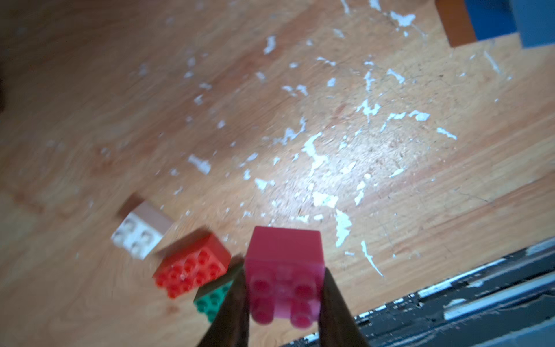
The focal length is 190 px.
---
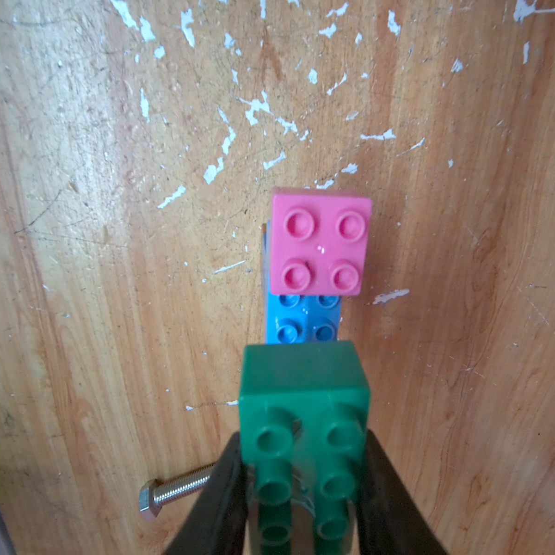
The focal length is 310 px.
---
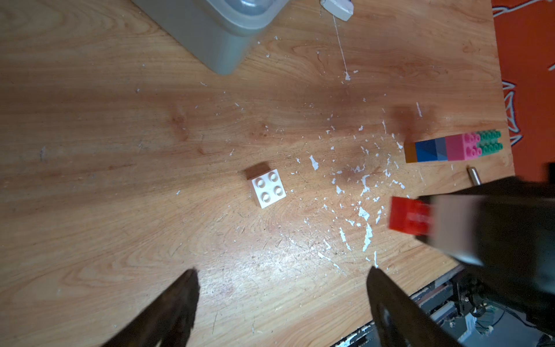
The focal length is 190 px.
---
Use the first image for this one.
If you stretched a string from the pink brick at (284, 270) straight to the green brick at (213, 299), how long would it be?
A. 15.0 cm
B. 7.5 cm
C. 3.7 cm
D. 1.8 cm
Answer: A. 15.0 cm
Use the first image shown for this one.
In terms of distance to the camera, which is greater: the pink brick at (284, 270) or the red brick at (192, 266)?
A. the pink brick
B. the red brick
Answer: B. the red brick
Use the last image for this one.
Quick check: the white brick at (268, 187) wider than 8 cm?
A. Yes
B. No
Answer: B. No
